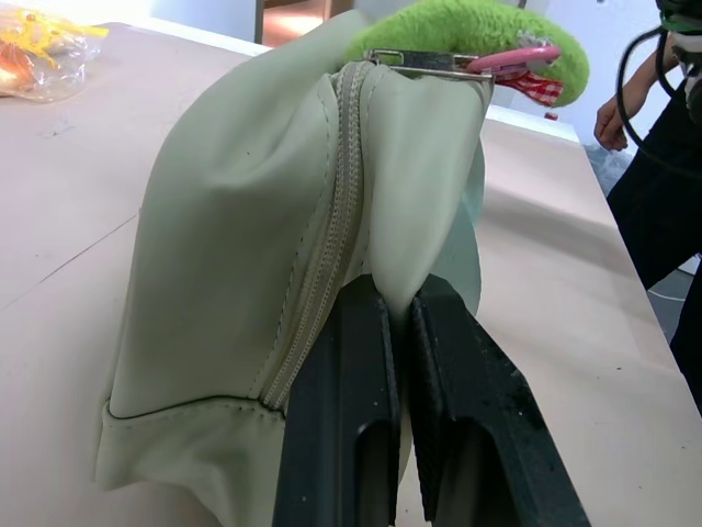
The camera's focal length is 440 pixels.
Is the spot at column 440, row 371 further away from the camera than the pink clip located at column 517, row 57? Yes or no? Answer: no
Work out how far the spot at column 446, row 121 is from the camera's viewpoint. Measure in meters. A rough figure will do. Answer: 0.10 meters
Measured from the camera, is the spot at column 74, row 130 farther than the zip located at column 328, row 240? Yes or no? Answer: yes
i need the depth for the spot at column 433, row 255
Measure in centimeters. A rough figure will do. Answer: 8 centimeters
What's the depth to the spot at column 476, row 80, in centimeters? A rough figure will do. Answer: 11 centimeters
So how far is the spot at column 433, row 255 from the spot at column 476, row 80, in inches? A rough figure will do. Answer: 2 inches
